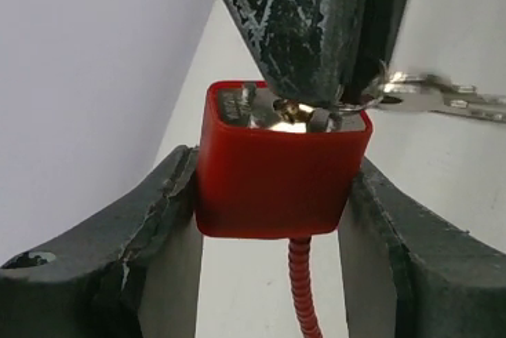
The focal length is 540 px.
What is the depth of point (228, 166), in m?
0.108
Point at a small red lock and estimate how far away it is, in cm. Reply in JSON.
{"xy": [277, 164], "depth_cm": 10.9}
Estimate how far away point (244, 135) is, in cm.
10.4
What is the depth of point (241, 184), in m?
0.110
